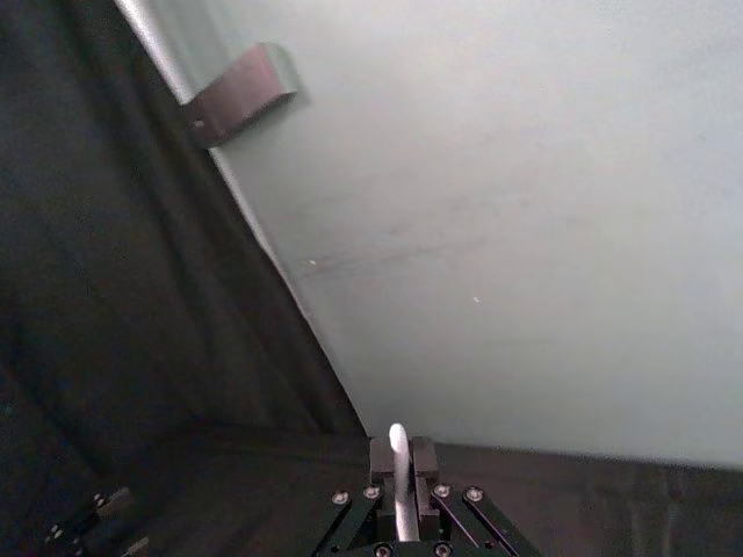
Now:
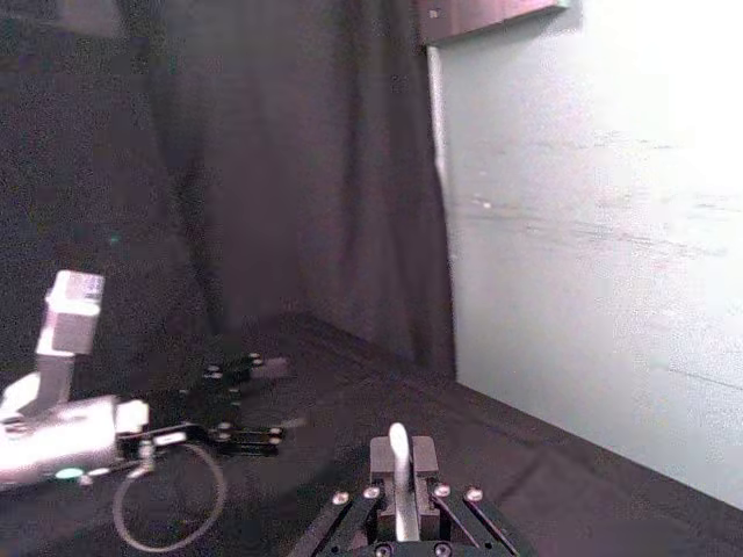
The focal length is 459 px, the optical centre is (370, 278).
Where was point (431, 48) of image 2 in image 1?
[212, 149]
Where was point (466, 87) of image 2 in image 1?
[253, 172]
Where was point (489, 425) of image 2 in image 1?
[342, 464]
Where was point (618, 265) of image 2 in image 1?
[425, 275]
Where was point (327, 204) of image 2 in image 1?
[172, 314]
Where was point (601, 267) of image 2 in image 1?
[415, 281]
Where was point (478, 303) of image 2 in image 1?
[345, 346]
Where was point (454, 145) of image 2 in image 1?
[266, 221]
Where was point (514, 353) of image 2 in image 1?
[391, 377]
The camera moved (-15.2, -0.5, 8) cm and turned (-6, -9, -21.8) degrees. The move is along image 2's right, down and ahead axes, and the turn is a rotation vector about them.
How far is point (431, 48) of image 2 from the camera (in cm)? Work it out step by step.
Same point in image 1: (212, 149)
Lens distortion: small
Corrected for the turn = (212, 149) rotated by (6, 9, 21.8) degrees = (351, 64)
Disparity in x = 351 - 431 = -80 px
Pixels from centre = 351 - 370 = -19 px
Depth = (focal length × move right - pixels from centre × move ahead) / disparity = (459 × (-15.2) - (-19) × 8) / (-80) = (-6976.8 - (-152)) / (-80) = -6824.8 / (-80) = 85.3 cm
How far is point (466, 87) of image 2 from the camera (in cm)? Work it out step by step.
Same point in image 1: (253, 172)
Lens distortion: small
Corrected for the turn = (253, 172) rotated by (6, 9, 21.8) degrees = (380, 100)
Disparity in x = 380 - 466 = -86 px
Pixels from centre = 380 - 370 = 10 px
Depth = (focal length × move right - pixels from centre × move ahead) / disparity = (459 × (-15.2) - 10 × 8) / (-86) = (-6976.8 - 80) / (-86) = -7056.8 / (-86) = 82.1 cm
